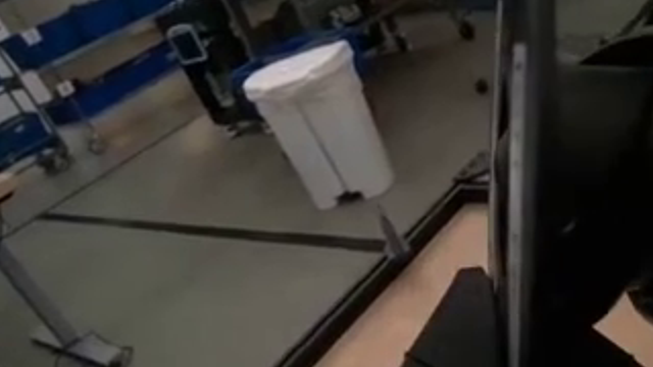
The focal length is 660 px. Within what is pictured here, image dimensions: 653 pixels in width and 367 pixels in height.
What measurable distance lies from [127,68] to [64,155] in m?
0.813

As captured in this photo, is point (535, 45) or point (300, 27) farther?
point (300, 27)

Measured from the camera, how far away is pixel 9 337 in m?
3.148

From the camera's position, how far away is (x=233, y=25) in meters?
3.896

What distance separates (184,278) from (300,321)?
845 millimetres

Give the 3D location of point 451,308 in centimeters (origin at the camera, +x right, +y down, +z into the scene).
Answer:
(1.7, 1.7, 8.9)

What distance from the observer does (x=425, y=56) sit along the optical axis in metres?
4.310

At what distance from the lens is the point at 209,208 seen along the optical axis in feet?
11.398

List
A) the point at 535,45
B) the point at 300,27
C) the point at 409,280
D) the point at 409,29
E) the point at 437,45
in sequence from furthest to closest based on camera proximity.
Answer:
the point at 409,29 → the point at 437,45 → the point at 300,27 → the point at 409,280 → the point at 535,45

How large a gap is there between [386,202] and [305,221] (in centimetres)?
38.1

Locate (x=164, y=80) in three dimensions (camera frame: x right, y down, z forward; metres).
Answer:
(-1.241, -0.809, 5.526)

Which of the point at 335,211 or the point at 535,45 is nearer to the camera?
the point at 535,45

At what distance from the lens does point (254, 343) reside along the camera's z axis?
219.2cm

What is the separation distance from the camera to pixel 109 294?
3073 mm

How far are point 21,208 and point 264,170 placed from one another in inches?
84.46

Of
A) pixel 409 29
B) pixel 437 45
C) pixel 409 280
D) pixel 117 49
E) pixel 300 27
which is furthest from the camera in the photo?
pixel 117 49

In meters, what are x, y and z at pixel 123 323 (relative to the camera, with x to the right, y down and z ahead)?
(-0.779, 0.551, 2.761)

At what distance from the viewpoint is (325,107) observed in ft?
8.561

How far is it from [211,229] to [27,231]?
1.839 m

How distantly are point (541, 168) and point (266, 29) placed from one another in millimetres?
3883

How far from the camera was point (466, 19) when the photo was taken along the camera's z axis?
451.3cm

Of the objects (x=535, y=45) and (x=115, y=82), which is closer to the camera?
(x=535, y=45)

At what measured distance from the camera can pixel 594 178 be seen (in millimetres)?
93
